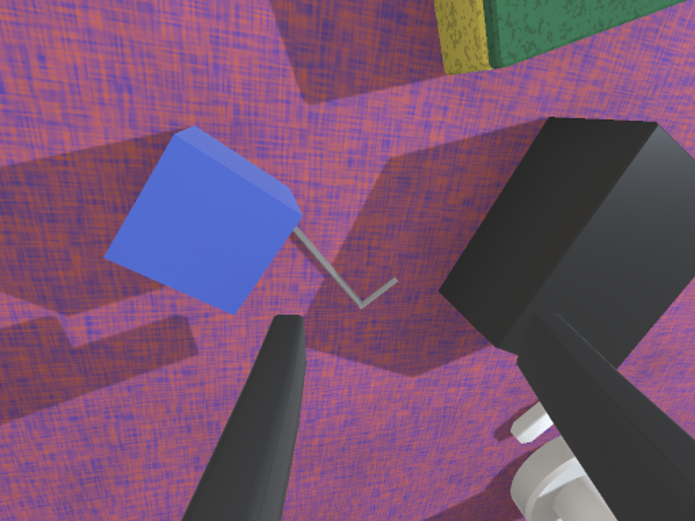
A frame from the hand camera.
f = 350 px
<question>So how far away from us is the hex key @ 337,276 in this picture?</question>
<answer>0.166m</answer>
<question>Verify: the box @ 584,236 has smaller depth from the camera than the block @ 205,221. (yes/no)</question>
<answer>no</answer>
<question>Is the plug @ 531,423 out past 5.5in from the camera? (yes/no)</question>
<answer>yes</answer>
